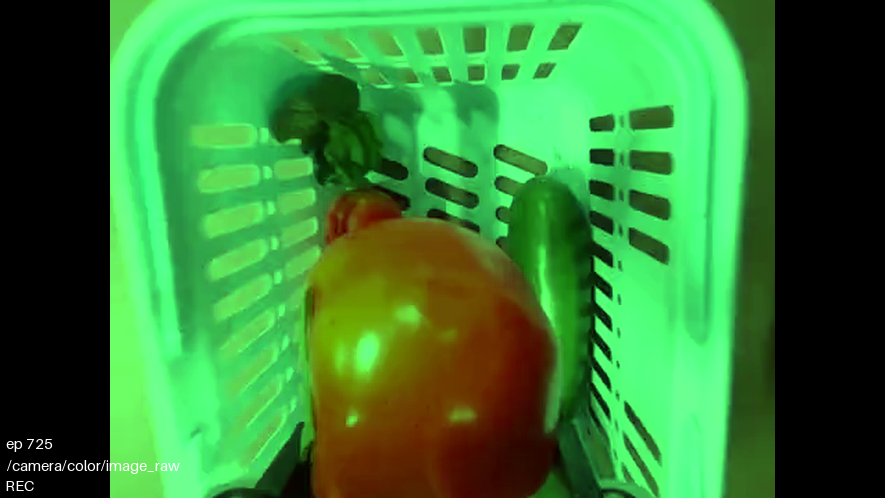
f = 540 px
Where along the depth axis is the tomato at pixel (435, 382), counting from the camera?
Estimated at 11.8 centimetres.

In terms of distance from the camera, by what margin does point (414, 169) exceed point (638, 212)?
9.7 centimetres, approximately.

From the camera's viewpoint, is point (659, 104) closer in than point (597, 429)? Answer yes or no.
Yes

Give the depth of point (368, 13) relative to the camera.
The depth is 16.8 centimetres.

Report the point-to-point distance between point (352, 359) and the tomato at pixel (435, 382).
Around 1.9 centimetres.

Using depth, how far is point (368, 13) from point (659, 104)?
The distance is about 10.6 centimetres.

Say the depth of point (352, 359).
It's about 11.9 centimetres away.

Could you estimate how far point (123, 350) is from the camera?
35.7 centimetres, roughly.

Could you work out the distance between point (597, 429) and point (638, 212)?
About 13.6 centimetres.

